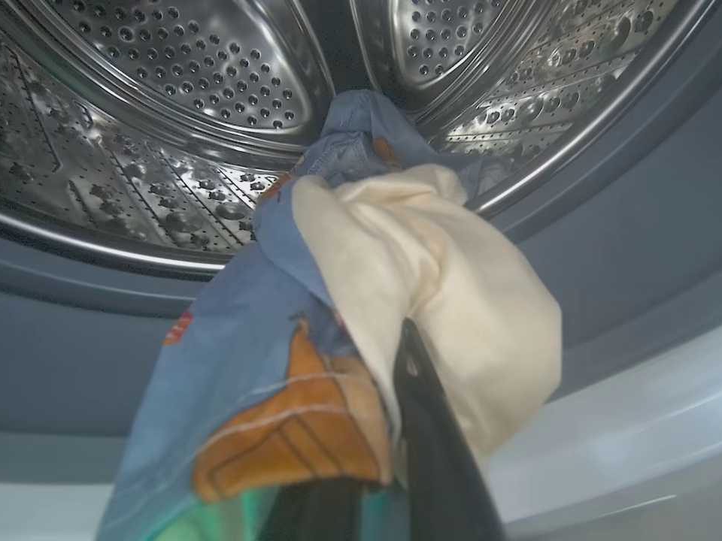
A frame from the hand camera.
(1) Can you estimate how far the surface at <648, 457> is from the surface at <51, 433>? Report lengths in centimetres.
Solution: 20.0
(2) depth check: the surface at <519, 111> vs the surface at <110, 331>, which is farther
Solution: surface at <519, 111>
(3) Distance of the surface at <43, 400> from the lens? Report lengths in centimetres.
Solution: 10.7
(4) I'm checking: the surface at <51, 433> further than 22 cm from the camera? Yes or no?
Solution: No
